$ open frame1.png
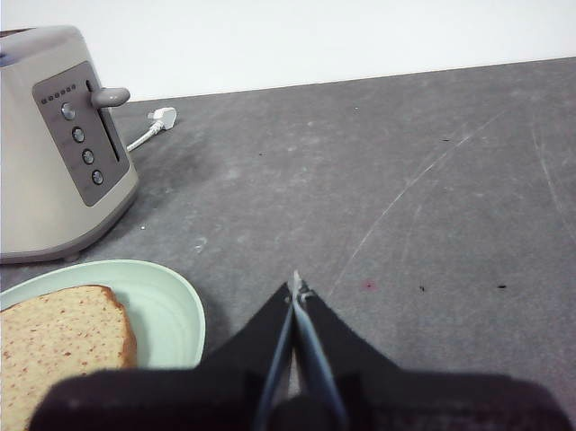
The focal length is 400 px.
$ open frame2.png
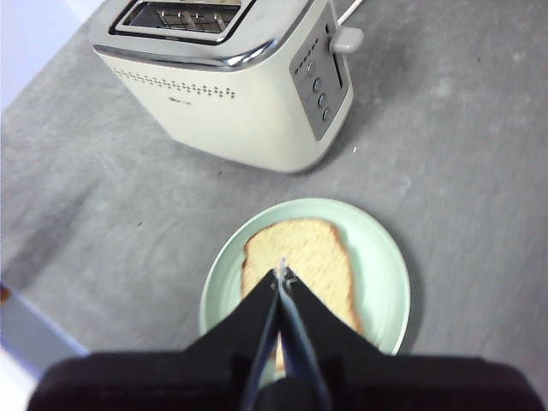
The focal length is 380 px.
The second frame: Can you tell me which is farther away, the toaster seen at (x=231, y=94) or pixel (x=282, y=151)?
pixel (x=282, y=151)
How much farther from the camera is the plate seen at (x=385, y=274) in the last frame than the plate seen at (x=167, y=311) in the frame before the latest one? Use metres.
0.070
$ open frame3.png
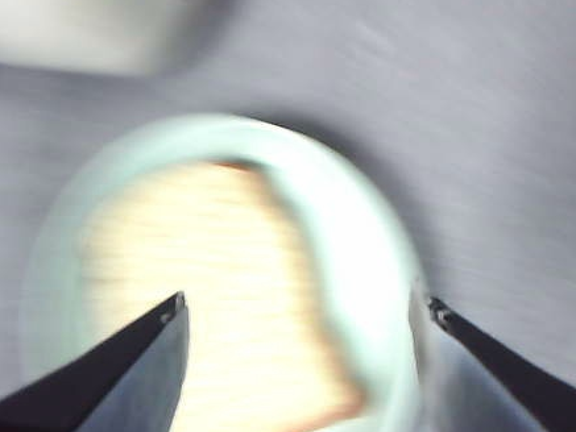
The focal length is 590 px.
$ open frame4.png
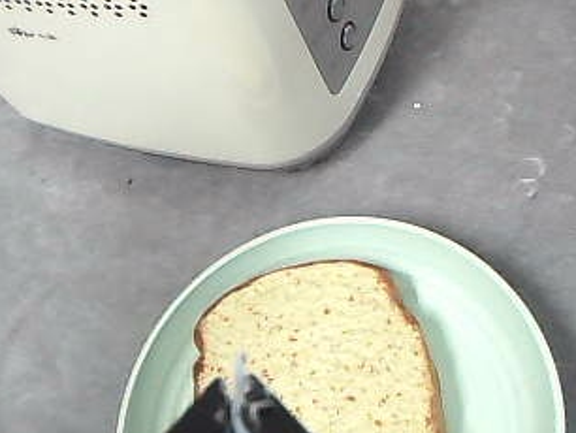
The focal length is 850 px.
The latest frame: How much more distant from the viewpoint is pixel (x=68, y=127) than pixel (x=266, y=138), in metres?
0.078
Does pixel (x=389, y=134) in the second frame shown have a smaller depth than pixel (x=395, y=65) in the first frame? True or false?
true
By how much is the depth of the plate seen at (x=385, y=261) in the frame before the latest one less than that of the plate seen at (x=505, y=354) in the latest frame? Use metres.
0.104
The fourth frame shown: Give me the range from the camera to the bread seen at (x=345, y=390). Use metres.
0.376
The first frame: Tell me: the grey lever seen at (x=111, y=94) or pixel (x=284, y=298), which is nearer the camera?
pixel (x=284, y=298)
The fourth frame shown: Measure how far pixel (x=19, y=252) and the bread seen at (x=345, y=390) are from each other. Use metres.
0.245
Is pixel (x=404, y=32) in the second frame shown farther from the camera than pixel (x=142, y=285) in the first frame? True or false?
true
